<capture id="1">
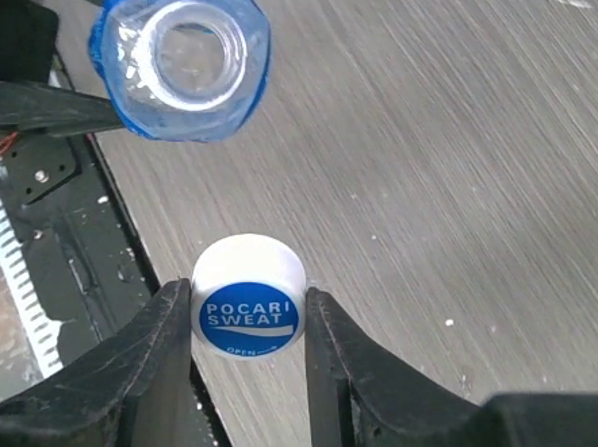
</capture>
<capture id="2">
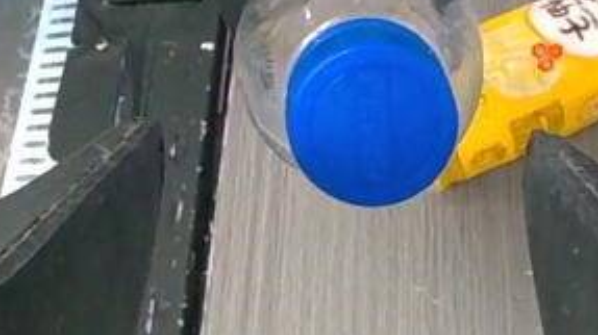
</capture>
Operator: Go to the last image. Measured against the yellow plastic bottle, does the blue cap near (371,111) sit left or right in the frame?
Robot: left
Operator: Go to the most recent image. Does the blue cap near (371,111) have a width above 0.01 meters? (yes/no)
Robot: yes
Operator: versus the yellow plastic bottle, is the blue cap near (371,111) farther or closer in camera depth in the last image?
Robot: closer
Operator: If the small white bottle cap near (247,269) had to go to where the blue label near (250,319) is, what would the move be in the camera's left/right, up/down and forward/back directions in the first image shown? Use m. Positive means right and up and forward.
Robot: [0.001, -0.012, 0.001]
